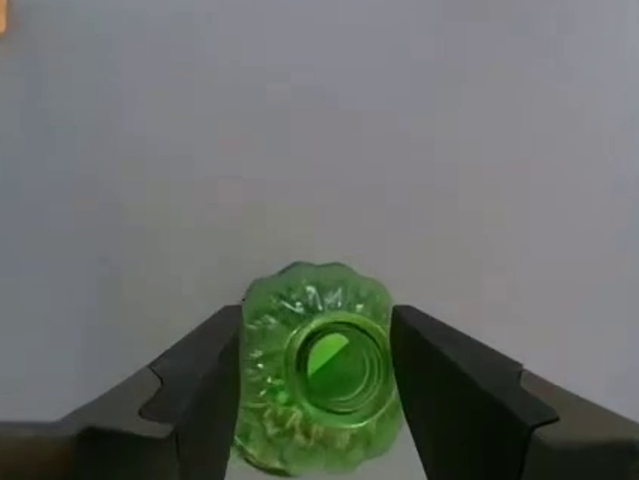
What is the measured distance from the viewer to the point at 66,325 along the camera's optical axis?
0.581 ft

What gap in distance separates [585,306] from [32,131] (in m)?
0.24

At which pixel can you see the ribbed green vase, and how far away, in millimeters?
(314, 369), 111 millimeters

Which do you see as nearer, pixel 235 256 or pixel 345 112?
pixel 235 256

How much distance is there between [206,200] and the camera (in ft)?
0.65

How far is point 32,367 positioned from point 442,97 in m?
0.20

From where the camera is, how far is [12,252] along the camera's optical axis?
0.18m

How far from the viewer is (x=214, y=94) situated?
0.680 ft

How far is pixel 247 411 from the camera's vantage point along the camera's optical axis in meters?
0.11

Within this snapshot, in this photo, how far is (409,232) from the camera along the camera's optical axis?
0.680 feet

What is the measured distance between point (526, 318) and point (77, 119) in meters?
0.20

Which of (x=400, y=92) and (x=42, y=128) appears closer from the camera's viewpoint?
(x=42, y=128)

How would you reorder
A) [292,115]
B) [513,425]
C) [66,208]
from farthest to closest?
[292,115] → [66,208] → [513,425]

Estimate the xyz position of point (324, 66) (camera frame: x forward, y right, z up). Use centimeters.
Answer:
(21.8, 0.1, 7.7)

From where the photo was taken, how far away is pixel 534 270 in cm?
21.2

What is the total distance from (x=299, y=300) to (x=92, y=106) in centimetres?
14.1

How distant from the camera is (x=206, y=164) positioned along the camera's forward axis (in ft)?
0.66

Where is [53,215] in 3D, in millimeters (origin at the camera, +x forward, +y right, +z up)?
(185, -107, 10)
